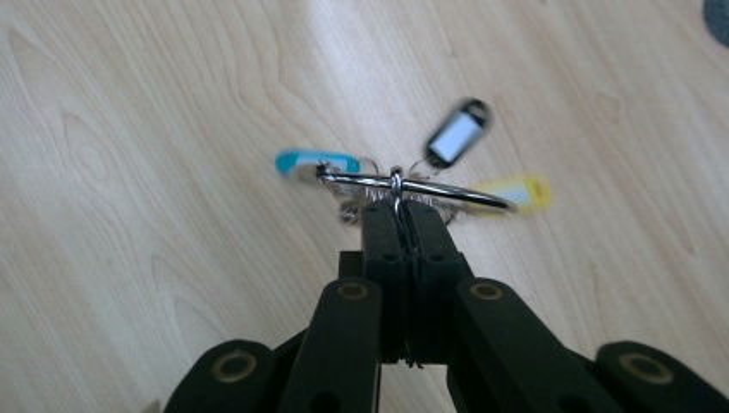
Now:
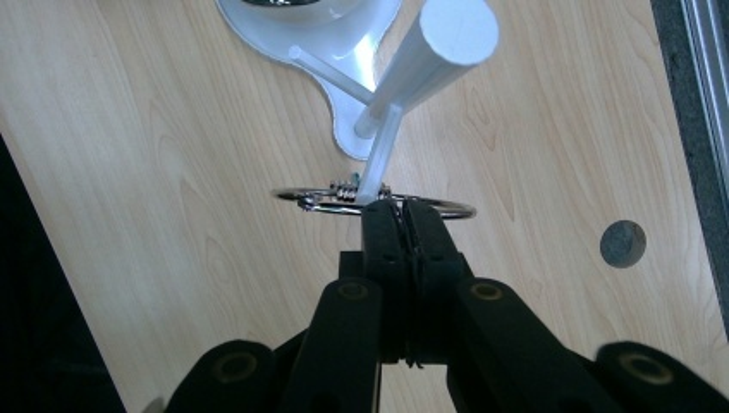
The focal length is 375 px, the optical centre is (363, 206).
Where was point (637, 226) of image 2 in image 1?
out of view
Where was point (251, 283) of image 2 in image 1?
[145, 175]
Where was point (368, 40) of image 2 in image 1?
out of view
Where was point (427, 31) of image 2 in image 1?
moved
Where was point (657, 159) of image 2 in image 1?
out of view
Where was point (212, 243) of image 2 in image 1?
[73, 122]
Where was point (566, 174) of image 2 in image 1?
out of view
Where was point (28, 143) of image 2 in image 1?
out of view
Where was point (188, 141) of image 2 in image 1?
out of view
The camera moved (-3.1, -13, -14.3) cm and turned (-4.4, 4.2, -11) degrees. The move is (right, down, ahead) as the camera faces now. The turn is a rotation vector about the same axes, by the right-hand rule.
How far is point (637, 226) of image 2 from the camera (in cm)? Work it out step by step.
Match in image 1: out of view, so can't triangulate
Estimated depth ≈ 37.7 cm
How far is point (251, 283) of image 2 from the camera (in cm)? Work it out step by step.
Match in image 1: (145, 175)
Lens distortion: small
With the camera's turn undone = (145, 175) rotated by (4.4, -4.2, 11) degrees = (117, 97)
Disparity in y = 97 − 283 = -186 px
Pixels from centre = 97 − 206 = -109 px
Depth = (focal length × move down − pixels from centre × move ahead) / disparity = (375 × (-13) − (-109) × (-14.3)) / (-186) = (-4875 − 1558.7) / (-186) = -6433.7 / (-186) = 34.6 cm
